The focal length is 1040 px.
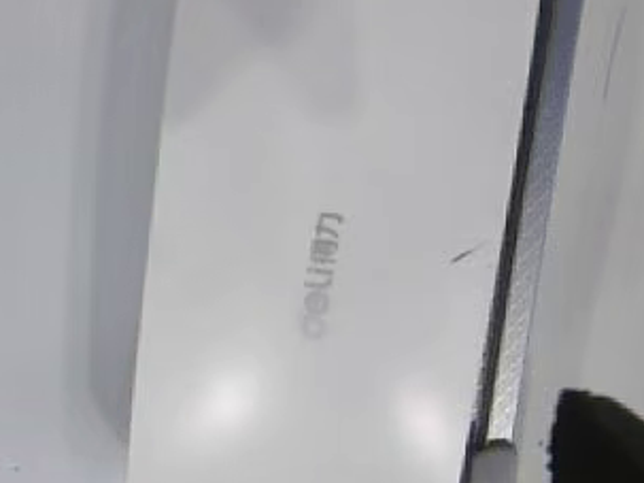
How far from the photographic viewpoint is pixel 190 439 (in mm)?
188

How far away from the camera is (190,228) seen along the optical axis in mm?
180

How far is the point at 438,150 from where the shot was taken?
17.9 cm

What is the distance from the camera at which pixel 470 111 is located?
0.179 meters

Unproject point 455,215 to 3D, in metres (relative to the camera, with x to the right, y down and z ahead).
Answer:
(0.023, -0.004, 0.180)

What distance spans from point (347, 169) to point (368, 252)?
0.015 meters

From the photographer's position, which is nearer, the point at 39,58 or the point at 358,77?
the point at 358,77

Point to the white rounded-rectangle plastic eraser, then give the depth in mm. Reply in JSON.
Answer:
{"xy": [322, 245], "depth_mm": 180}

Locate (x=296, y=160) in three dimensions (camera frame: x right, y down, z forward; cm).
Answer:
(-0.4, -1.4, 17.9)

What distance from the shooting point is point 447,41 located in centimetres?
17.8

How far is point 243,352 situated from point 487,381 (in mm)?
58

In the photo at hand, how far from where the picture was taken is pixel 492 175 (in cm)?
17.9

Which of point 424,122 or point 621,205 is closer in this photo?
point 424,122

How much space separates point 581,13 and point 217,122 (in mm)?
77

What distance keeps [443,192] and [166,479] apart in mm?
73

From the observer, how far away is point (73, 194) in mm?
212

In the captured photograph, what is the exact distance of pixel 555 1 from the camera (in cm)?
20.4
